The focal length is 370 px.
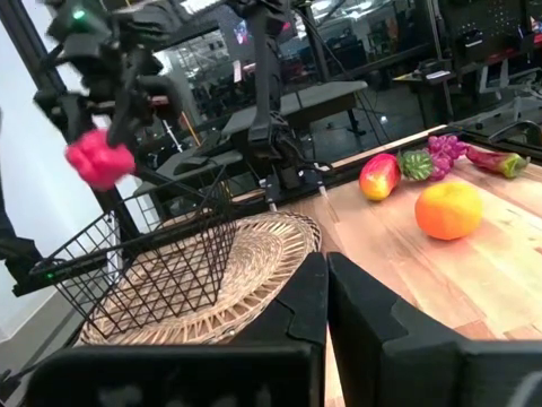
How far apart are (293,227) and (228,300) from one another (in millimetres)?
181

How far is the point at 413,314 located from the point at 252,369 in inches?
1.63

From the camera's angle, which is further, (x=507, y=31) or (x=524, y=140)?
(x=507, y=31)

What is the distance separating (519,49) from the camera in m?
2.031

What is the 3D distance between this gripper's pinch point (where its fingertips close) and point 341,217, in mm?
497

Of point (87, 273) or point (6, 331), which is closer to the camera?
point (87, 273)

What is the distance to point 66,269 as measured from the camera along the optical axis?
816mm

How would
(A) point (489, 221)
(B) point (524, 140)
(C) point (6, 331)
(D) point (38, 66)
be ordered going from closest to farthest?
(A) point (489, 221)
(B) point (524, 140)
(D) point (38, 66)
(C) point (6, 331)

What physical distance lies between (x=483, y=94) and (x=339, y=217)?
3393 mm

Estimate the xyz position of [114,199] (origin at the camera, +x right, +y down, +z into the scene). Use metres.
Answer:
(-0.313, -0.008, 0.755)

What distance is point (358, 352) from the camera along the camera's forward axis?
0.231 ft

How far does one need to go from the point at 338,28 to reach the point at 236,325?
11.812 ft

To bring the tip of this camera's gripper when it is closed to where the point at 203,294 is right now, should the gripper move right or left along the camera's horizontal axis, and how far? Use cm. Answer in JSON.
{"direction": "left", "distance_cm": 10.8}

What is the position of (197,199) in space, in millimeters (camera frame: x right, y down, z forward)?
(-151, -8, 767)

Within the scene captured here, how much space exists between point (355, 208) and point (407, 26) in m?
3.492

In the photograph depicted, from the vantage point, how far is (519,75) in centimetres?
303.0

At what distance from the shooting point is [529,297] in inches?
12.03

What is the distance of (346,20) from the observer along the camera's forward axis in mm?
3432

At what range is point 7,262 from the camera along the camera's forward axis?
79.9 cm

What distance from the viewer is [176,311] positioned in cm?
49.4

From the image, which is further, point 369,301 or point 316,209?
point 316,209

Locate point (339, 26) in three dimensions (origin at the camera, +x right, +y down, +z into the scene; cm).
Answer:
(65.7, -169.1, 344.9)

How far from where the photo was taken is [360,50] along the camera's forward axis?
348.3 cm

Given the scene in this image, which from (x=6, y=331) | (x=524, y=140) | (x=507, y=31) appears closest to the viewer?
(x=524, y=140)

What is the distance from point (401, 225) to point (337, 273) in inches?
17.61

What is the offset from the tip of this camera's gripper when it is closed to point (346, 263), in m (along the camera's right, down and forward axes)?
(0.002, -0.003, -0.014)

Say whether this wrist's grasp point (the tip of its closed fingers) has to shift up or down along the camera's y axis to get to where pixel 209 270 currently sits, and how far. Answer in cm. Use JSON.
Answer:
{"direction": "down", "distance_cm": 7.7}
